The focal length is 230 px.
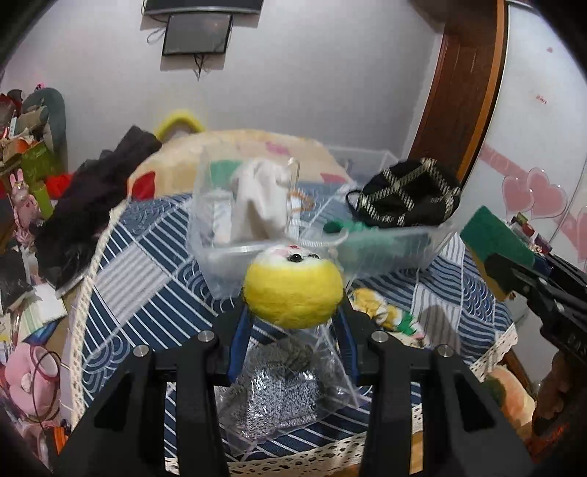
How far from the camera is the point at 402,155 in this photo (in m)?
2.127

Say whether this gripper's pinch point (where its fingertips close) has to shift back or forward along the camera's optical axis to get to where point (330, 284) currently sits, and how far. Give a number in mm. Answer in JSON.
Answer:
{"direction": "back", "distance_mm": 33}

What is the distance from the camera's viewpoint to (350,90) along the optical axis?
4.874ft

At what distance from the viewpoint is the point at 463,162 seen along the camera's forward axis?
3.255 ft

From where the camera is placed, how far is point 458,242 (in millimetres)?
282

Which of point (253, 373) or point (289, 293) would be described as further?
point (253, 373)

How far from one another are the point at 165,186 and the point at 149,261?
353mm

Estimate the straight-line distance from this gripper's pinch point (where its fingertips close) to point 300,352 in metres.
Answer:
0.048

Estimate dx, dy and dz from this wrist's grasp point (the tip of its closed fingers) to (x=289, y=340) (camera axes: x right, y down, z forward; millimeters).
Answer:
(-3, 41, 23)

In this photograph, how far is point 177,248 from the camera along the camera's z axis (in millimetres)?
215

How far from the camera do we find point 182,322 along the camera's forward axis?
0.163m

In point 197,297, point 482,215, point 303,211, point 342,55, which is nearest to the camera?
point 482,215

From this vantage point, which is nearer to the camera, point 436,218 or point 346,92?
point 436,218

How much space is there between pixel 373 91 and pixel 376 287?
1935 mm

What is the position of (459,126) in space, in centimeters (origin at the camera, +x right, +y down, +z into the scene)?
(146.0, -97.3, 141.2)

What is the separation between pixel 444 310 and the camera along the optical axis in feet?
0.679

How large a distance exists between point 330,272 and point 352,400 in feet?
0.376

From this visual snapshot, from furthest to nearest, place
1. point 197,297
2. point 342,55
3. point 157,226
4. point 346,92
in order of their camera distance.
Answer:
1. point 346,92
2. point 342,55
3. point 157,226
4. point 197,297

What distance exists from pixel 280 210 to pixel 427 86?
2.450m

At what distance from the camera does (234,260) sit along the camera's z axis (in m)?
0.149

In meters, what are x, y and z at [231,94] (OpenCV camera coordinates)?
(-0.413, -0.933, 1.228)

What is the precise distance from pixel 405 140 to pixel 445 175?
229.4 centimetres

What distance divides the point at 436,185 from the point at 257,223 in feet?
0.604

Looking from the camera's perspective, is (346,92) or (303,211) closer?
(303,211)

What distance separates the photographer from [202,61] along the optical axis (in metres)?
0.992

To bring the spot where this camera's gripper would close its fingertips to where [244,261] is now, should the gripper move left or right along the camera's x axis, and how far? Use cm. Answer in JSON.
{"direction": "left", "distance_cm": 3.4}

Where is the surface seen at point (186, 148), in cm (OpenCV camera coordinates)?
(-30.9, -25.4, 55.8)
